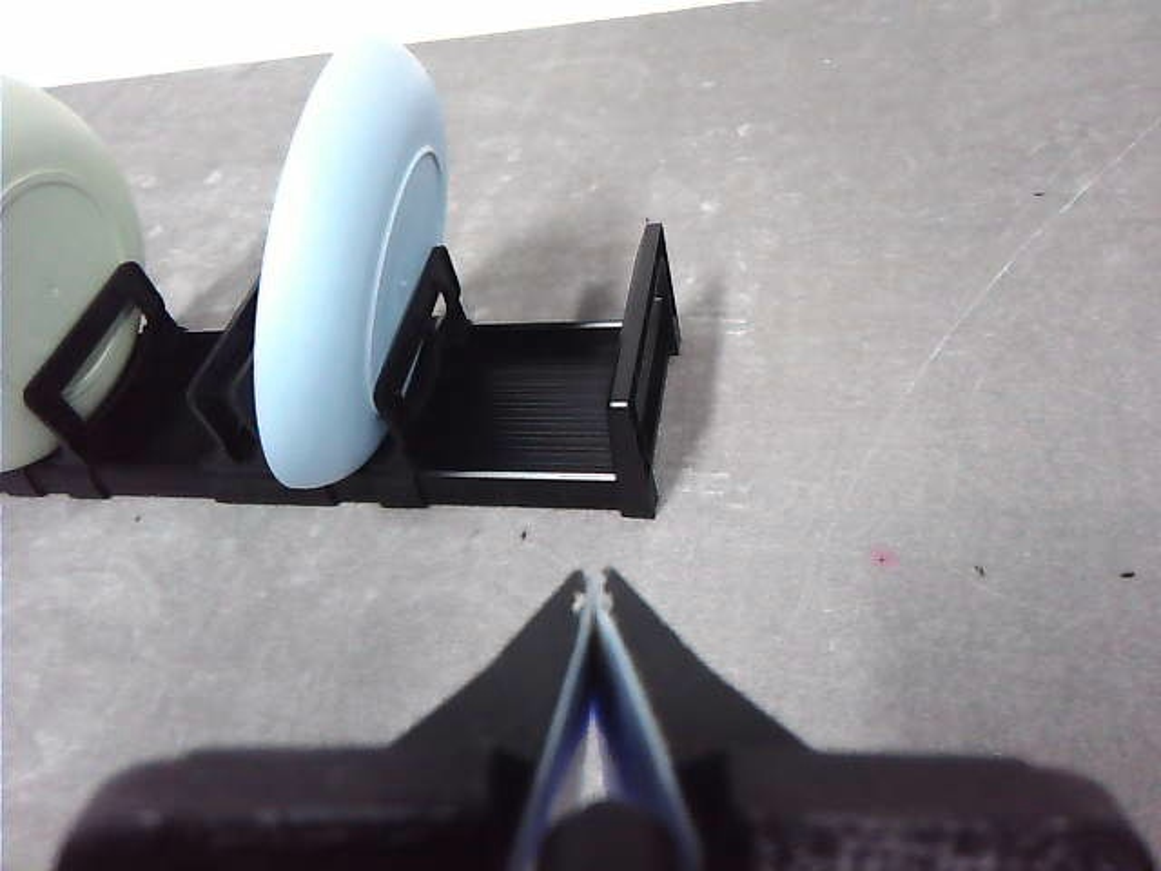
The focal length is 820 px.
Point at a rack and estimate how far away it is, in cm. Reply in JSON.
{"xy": [501, 412], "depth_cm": 43.1}
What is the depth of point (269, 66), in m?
0.790
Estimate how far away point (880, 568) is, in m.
0.339
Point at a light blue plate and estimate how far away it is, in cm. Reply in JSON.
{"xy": [360, 200], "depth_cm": 28.8}
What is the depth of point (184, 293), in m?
0.570
